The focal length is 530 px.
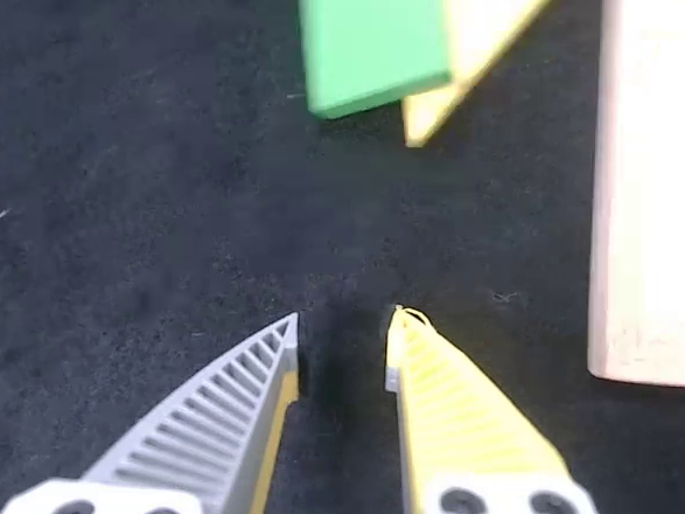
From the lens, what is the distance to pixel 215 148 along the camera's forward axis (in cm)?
16.0

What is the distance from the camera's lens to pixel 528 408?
142 mm

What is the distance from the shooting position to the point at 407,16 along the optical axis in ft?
0.48

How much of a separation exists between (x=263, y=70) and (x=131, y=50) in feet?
0.14

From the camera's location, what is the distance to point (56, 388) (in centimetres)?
15.8

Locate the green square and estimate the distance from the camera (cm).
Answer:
(372, 40), 14.6 cm

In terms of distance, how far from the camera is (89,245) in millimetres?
161

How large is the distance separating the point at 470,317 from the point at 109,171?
0.12 metres

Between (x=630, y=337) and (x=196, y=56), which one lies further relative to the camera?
(x=196, y=56)

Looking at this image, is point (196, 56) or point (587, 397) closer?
point (587, 397)

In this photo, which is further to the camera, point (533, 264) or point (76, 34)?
point (76, 34)

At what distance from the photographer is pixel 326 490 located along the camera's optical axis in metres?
0.15

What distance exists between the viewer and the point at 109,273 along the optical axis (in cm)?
16.0

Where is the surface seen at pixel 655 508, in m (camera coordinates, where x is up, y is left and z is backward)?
(-0.064, -0.080, -0.138)

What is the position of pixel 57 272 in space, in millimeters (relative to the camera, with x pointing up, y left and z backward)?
(-5, 87, -161)

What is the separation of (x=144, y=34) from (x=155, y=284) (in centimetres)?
7.9

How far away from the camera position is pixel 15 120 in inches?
6.53

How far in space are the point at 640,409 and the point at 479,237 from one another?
0.06 meters
